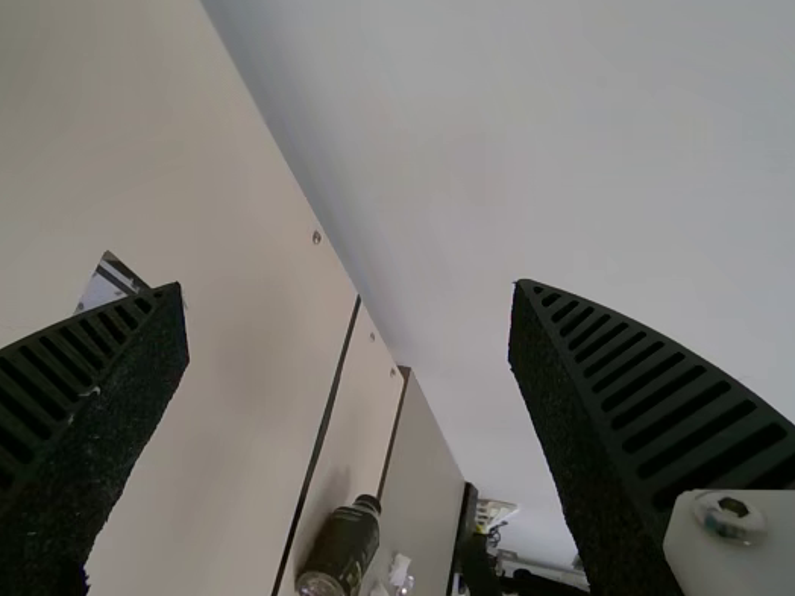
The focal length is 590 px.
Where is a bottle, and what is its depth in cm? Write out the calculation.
Pixel: (346, 540)
Opposite edges: (315, 539), (368, 565)
Apparent size = sqrt((368 - 315)^2 + (565 - 539)^2) = 59 px
Actual size: about 7.2 cm
Depth = focal length * actual size / apparent size = 590 * 7.2 / 59 = 72.0 cm
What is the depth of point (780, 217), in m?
0.552
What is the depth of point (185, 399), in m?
0.477
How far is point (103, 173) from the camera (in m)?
0.372
